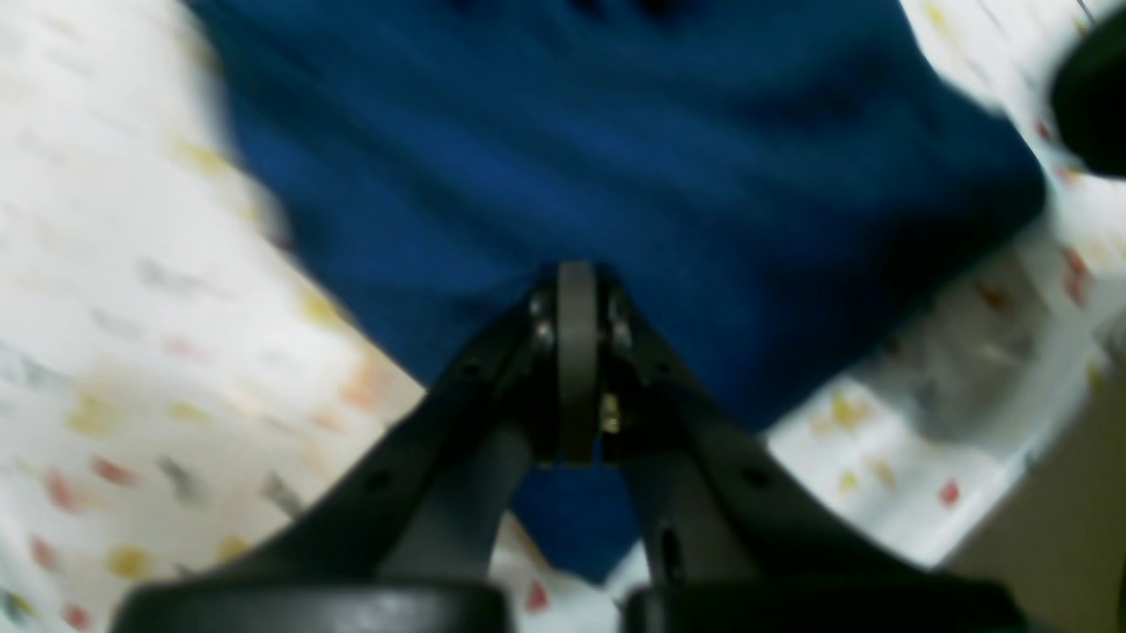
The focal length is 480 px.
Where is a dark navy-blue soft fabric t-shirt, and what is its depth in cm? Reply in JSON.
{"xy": [728, 146], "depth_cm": 17.2}
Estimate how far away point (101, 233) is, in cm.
15.8
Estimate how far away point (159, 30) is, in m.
0.17
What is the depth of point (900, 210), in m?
0.18
